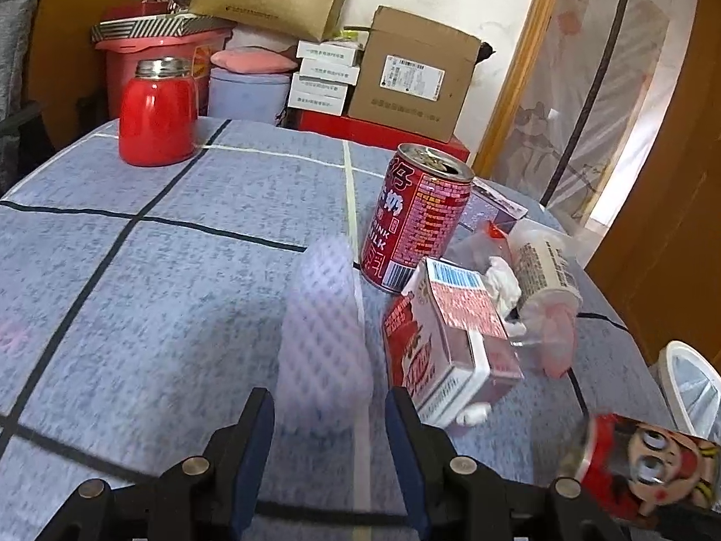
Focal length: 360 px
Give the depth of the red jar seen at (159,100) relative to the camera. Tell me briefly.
Maybe 25.9 cm.
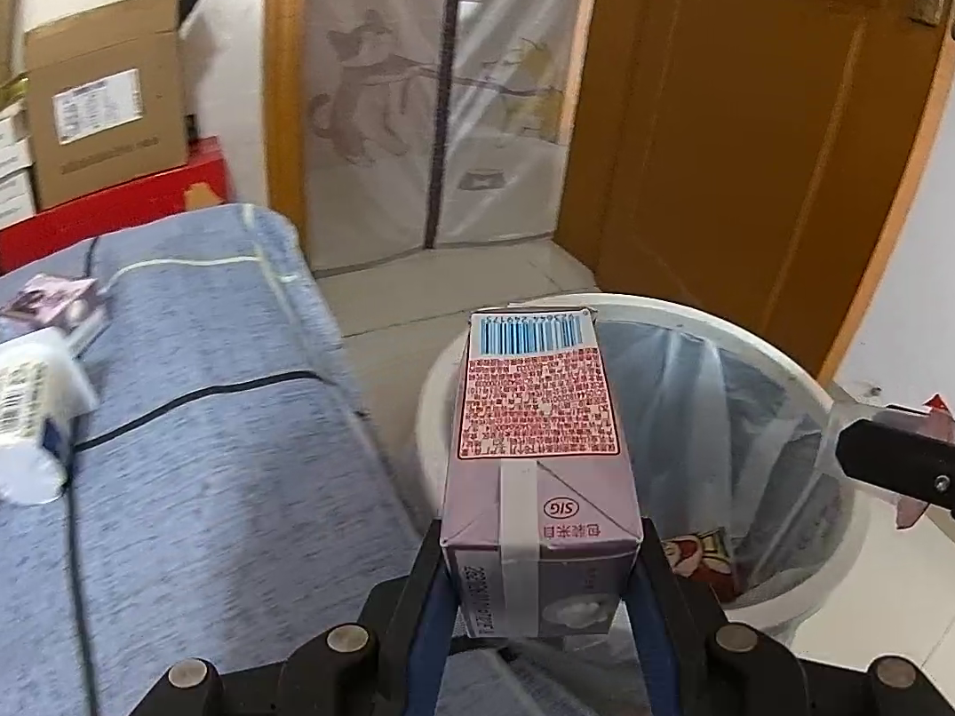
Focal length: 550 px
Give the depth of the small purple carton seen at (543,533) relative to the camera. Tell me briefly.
Maybe 9.5 cm.
